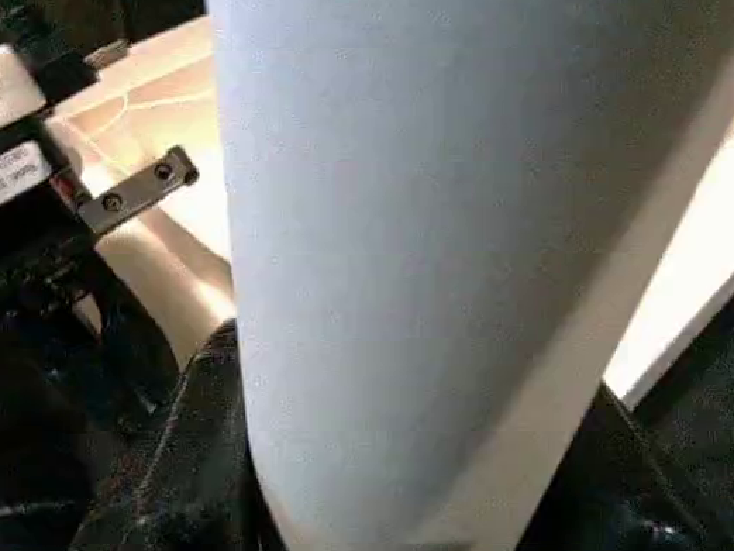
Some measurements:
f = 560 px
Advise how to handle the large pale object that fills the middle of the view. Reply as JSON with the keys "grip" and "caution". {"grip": "hold it gently by its side edges", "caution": "avoid squeezing hard or scraping its smooth surface"}
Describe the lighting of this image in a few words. Uneven, with bright glare and deep shadows
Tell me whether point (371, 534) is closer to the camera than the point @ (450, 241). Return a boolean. False
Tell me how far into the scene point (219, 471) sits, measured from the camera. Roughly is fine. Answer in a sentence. Point (219, 471) is at a depth of 0.06 meters.
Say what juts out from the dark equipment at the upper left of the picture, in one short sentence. It is a flat grey metal bracket with two screws or holes in it.
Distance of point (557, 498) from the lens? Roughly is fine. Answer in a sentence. The camera sees point (557, 498) at a depth of 0.07 meters.
